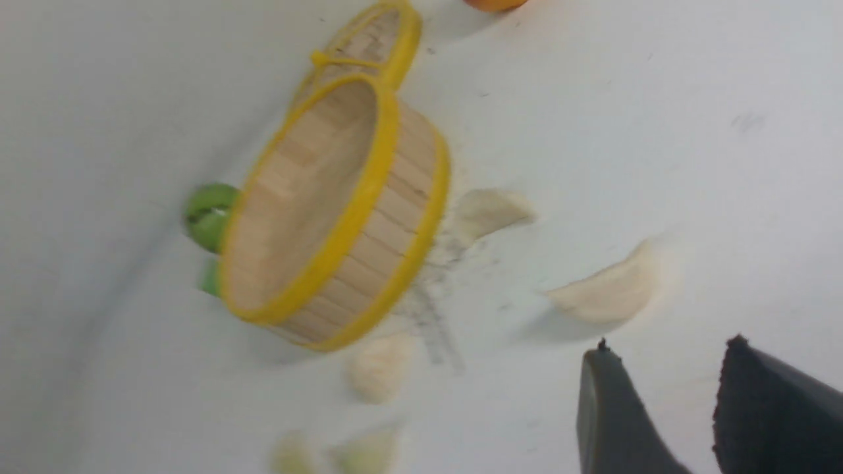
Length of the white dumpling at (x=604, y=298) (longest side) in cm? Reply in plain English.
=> Somewhere around 4.6 centimetres.
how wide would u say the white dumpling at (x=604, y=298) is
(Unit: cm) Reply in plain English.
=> Maybe 2.5 centimetres.
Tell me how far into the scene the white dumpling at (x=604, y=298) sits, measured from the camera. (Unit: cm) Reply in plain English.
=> The white dumpling at (x=604, y=298) sits about 27.5 centimetres away.
